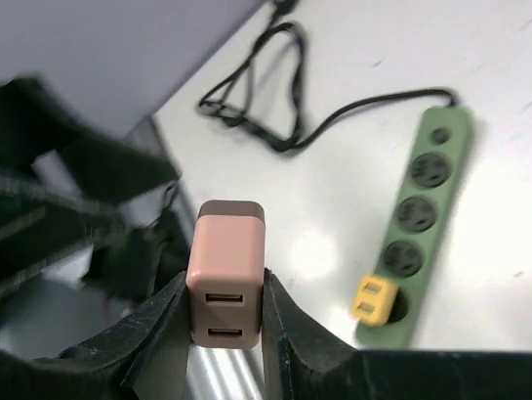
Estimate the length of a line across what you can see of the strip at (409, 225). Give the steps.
Real span ≈ 4.9 cm
Endpoints: (391, 220), (442, 235)
Span in pixels = √((442 - 391)² + (235 - 220)²) = 53 px
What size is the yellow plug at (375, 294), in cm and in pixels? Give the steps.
Real span ≈ 4.3 cm
Endpoints: (365, 325), (381, 277)
Span in pixels = √((381 - 365)² + (325 - 277)²) = 51 px
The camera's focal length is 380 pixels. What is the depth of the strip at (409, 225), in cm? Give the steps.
Depth = focal length · real span / span in pixels = 380 · 4.9 / 53 = 35.1 cm
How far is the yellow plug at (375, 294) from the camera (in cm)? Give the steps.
Depth = focal length · real span / span in pixels = 380 · 4.3 / 51 = 32.0 cm
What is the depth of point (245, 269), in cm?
12.5
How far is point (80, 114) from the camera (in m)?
0.620
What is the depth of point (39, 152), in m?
0.248
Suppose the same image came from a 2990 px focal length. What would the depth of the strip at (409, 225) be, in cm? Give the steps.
Depth = focal length · real span / span in pixels = 2990 · 4.9 / 53 = 276.4 cm
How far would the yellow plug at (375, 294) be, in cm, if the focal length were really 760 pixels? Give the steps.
Depth = focal length · real span / span in pixels = 760 · 4.3 / 51 = 64.1 cm
